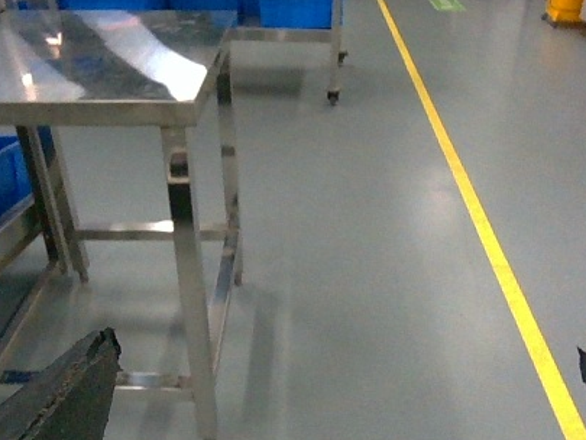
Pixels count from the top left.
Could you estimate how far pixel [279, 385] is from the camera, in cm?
Close to 139.6 cm.
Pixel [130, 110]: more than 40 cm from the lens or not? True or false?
true
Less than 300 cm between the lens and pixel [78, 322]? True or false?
true
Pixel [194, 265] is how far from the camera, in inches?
Roughly 38.5 in from the viewpoint.
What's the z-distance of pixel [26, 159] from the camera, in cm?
I'd say 152.9 cm.
